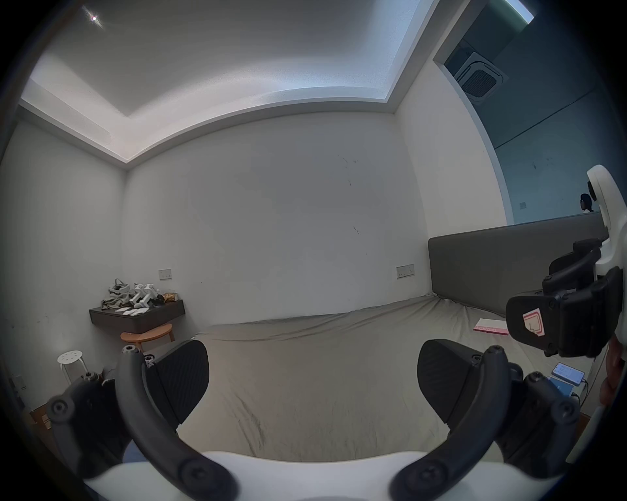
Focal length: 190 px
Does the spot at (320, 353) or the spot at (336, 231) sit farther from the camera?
The spot at (336, 231).
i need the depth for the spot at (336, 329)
Approx. 1.12m.
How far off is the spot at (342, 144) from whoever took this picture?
Approx. 1.49m.
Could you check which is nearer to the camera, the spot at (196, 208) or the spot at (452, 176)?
The spot at (452, 176).
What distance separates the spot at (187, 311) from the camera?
Approx. 1.42m.
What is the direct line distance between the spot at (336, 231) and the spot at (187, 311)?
Approx. 1.54m.
